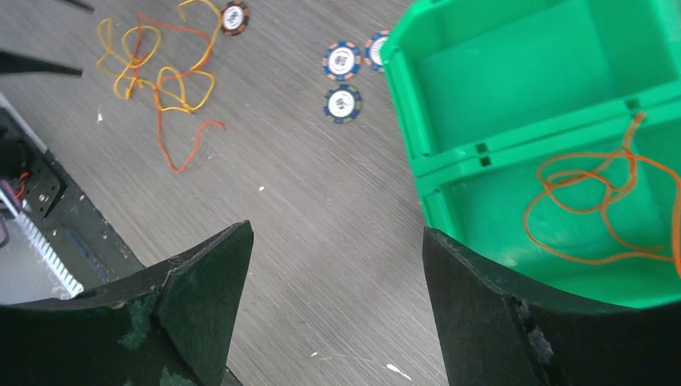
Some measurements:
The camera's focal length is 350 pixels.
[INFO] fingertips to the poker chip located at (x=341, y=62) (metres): 0.25
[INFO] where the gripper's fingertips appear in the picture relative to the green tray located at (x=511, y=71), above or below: below
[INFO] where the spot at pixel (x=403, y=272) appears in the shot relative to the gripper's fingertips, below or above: below
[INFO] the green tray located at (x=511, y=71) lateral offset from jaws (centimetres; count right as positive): +15
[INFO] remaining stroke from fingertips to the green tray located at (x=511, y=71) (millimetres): 191
